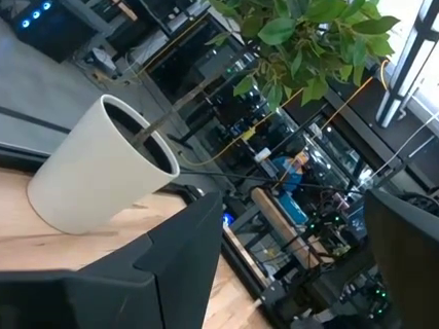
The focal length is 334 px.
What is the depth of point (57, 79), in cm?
307.6
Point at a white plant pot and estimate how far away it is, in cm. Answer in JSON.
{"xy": [99, 169], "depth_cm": 36.8}
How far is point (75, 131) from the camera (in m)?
0.383
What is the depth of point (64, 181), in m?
0.374
